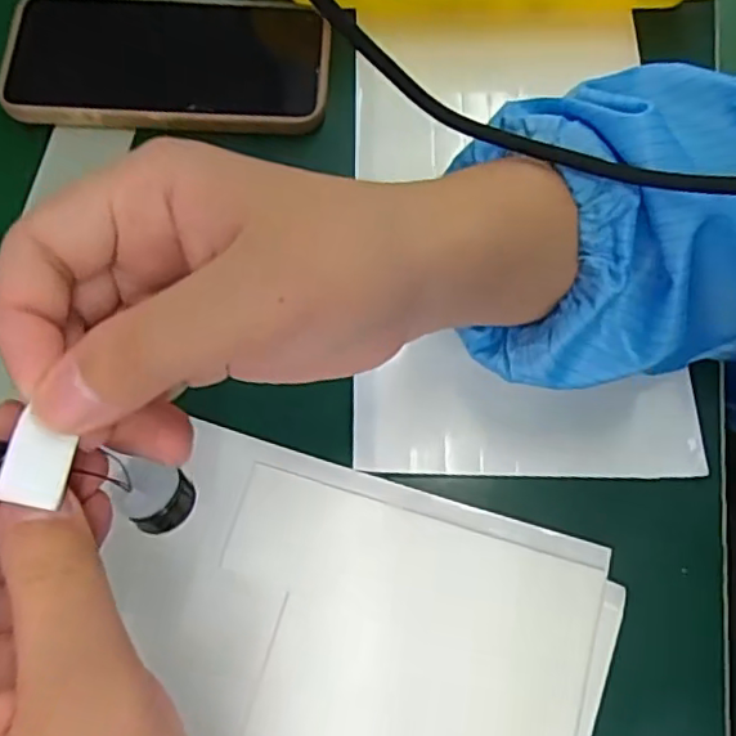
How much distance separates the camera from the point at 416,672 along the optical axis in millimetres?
282

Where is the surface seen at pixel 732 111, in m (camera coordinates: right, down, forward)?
(0.135, -0.095, 0.270)

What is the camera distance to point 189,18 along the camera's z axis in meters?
0.387

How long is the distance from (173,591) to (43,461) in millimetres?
116

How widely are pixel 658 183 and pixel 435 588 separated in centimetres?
17.1

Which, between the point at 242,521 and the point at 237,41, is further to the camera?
the point at 237,41

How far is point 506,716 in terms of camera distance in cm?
27.7

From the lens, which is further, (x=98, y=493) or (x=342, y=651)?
(x=342, y=651)

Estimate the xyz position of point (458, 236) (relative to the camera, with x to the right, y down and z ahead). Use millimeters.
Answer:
(28, -41, 225)

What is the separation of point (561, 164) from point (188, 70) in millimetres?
220

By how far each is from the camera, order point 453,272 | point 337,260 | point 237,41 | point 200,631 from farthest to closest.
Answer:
1. point 237,41
2. point 200,631
3. point 453,272
4. point 337,260

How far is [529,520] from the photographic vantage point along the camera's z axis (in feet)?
0.987

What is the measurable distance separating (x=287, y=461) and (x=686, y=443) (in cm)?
17.3

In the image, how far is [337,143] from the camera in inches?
14.89

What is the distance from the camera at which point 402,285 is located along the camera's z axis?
0.216m

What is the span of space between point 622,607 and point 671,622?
0.74 inches

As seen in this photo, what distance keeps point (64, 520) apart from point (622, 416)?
0.771 feet

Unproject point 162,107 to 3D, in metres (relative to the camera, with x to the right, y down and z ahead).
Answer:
(-0.102, -0.130, 0.366)

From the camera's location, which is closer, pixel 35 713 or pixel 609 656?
pixel 35 713

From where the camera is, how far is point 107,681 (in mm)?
168

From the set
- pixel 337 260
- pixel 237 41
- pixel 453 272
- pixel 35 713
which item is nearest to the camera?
pixel 35 713

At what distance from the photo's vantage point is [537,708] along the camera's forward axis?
27.8cm

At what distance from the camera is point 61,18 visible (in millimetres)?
383
